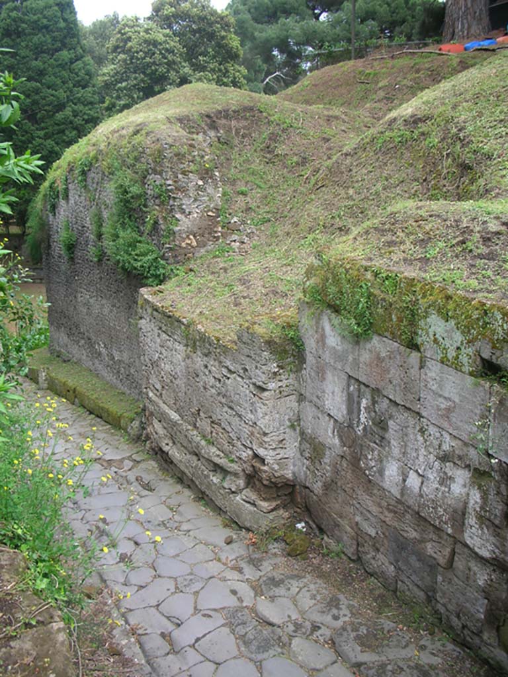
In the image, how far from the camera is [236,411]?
564cm

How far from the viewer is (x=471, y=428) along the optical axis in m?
3.46

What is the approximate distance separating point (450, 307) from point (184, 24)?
68.4 feet

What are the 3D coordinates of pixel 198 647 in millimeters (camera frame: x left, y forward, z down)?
(385, 4109, 2155)

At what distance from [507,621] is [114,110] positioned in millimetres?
20470

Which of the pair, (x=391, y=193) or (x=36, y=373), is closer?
(x=391, y=193)

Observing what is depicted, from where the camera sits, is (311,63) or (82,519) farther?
(311,63)

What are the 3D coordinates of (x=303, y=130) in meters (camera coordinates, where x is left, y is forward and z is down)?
(-0.89, 10.66, -3.76)

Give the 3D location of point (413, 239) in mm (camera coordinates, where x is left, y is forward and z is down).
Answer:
(-1208, 4461, -748)

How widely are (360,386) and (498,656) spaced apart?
1897mm

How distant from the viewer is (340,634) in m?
4.12

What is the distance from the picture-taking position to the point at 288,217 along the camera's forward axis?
875 centimetres

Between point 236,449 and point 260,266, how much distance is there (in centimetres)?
271

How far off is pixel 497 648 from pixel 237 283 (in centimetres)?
480

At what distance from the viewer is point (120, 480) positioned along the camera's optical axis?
7219 millimetres

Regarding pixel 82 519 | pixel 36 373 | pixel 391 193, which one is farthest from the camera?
pixel 36 373

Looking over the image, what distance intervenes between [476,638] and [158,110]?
32.7 feet

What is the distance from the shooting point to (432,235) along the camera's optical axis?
4.42 meters

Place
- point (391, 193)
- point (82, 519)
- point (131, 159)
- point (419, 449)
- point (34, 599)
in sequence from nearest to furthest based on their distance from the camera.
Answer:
point (34, 599)
point (419, 449)
point (82, 519)
point (391, 193)
point (131, 159)

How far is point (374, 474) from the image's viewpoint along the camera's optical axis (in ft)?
14.3

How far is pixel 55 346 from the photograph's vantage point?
14.4 meters

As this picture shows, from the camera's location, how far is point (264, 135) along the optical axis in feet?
35.0
